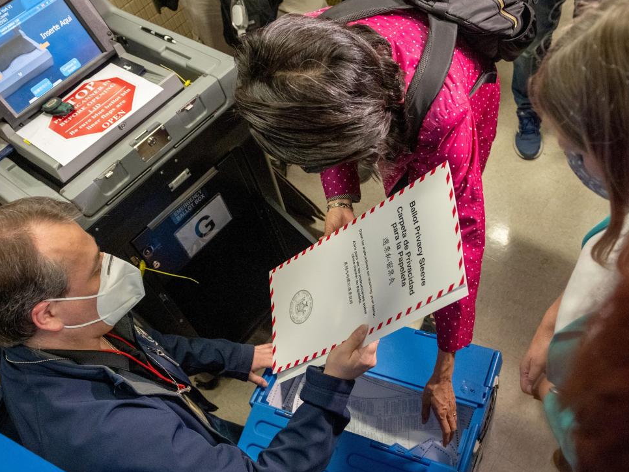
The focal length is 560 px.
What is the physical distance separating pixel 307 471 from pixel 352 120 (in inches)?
29.1

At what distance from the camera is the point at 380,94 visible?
1158mm

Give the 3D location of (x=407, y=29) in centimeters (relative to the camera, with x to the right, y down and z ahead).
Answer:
(21, -48, 130)

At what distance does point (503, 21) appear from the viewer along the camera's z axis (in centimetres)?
128

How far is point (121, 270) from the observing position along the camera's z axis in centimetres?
140

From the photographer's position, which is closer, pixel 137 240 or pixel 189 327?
pixel 137 240

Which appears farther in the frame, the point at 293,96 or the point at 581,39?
the point at 293,96

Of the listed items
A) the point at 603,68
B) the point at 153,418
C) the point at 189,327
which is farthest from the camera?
the point at 189,327

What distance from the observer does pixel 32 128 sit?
1622 mm

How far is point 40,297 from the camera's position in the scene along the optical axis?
1.18m

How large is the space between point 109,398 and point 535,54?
188 centimetres

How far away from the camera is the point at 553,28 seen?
228cm

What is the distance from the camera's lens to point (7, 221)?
1199 millimetres

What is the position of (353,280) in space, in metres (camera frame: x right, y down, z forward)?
(0.09, 0.10, 1.25)

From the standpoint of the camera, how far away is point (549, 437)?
1993 millimetres

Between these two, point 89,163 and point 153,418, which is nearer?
point 153,418

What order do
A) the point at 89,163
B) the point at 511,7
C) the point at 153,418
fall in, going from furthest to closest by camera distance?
the point at 89,163 → the point at 511,7 → the point at 153,418

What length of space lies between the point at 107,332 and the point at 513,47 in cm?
122

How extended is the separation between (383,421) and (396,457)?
132mm

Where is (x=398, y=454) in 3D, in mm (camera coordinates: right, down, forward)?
(232, 601, 1532)

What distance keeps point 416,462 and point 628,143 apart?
102cm

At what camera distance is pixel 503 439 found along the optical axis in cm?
202

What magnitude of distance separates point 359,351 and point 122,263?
2.16 ft
